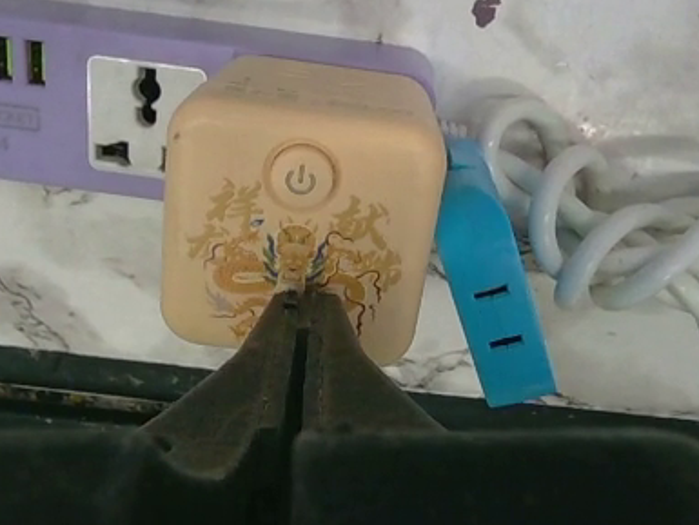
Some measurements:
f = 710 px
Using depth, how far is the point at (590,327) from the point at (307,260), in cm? 14.4cm or so.
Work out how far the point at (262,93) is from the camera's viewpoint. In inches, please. The point at (262,93) sits about 5.8in away.
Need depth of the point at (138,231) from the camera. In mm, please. The point at (138,231) sits about 249mm away.
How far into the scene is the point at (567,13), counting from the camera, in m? Close to 0.210m.
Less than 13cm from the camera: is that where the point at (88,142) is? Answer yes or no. No
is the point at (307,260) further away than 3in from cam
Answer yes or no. Yes
